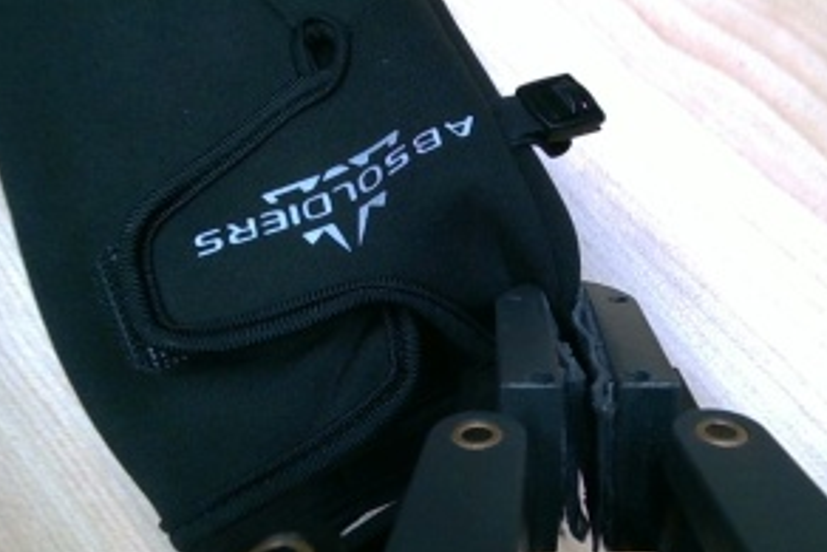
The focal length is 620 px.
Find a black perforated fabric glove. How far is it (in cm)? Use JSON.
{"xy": [287, 205], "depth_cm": 9.5}
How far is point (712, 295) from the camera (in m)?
0.167
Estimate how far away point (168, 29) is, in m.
0.108
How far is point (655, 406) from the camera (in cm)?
7.7
